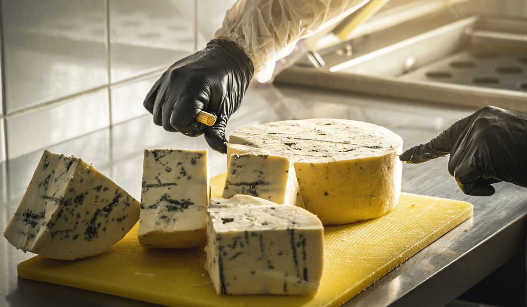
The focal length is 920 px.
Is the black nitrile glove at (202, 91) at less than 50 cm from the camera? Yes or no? No.
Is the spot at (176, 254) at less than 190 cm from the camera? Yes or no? Yes.
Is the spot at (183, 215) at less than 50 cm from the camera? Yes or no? No.
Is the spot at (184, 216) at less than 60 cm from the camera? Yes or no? No.
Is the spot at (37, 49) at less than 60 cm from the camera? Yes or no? No.
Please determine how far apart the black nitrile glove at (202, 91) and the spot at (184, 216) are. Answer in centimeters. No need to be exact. That's roughly 19 cm.
